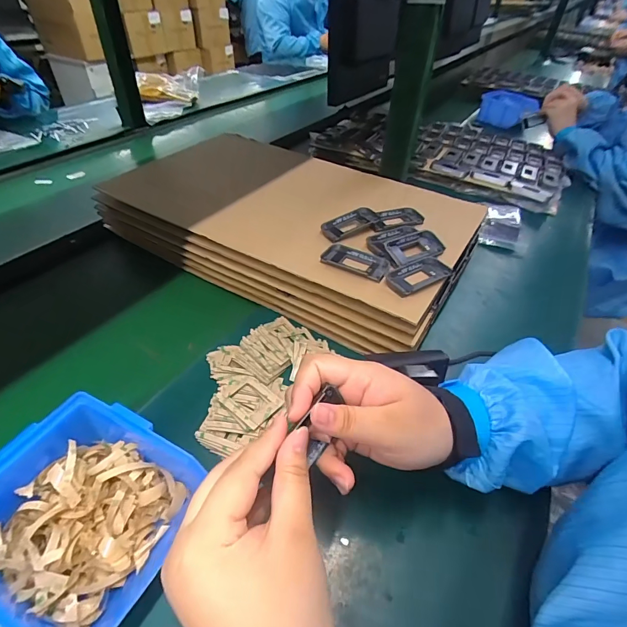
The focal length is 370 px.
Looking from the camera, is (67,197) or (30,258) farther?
(67,197)

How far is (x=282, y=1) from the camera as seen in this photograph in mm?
2019

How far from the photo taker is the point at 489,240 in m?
0.589

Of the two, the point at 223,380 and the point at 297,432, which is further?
the point at 223,380

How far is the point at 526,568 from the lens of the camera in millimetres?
294

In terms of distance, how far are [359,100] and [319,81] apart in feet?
0.912

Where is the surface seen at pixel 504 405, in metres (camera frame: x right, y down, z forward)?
(0.143, 0.069, 0.280)

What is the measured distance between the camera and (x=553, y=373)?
0.303 meters

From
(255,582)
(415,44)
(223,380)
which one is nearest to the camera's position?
(255,582)

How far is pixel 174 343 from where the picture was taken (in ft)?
1.623

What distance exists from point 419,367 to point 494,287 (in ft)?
1.113

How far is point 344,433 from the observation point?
0.237 m

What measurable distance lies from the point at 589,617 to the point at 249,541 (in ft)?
0.609

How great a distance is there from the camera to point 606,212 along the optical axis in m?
0.743

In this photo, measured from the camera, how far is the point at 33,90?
3.448ft

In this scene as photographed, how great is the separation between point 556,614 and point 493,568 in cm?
8.9

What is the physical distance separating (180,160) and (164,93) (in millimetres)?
553

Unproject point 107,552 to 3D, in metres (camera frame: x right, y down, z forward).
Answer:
(-0.142, 0.165, 0.257)

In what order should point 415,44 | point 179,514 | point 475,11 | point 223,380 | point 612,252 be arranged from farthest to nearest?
point 475,11, point 612,252, point 415,44, point 223,380, point 179,514

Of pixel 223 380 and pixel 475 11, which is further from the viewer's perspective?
pixel 475 11

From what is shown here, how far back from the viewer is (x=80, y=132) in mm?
927

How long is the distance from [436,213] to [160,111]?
89.3 cm

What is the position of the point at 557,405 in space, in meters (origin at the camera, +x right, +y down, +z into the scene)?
(0.193, 0.073, 0.296)
